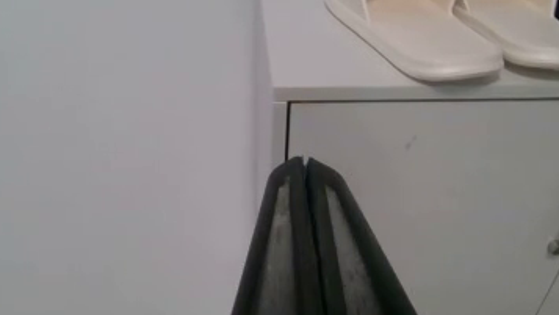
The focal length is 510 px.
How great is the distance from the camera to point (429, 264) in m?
0.372

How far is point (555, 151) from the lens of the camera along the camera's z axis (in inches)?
12.86

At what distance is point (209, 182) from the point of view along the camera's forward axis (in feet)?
1.980

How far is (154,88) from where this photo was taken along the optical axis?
53.9 cm

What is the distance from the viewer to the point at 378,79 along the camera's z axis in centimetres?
29.2

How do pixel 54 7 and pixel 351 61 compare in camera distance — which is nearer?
pixel 351 61

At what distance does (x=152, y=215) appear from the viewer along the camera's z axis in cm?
62.3

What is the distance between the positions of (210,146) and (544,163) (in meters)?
0.350

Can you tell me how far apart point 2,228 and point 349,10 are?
0.504 m

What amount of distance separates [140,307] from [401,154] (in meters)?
0.530

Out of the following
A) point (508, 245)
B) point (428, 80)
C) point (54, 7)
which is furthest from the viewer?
point (54, 7)

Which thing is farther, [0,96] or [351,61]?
[0,96]

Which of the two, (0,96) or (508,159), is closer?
(508,159)

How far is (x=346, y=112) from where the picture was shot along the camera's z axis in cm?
29.2

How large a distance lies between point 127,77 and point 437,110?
0.344 metres

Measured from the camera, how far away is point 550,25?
1.107 feet

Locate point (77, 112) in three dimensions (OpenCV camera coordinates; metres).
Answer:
(-0.217, -0.048, 0.545)

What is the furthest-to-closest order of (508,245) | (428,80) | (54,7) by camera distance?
(54,7) → (508,245) → (428,80)

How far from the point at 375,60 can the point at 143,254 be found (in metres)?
0.455

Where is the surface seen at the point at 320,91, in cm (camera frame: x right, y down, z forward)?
(2.1, -3.5, 28.4)

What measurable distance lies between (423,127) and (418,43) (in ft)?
0.162

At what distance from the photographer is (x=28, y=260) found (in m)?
0.646

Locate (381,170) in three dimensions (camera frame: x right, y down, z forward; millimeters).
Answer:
(61, 8, 317)
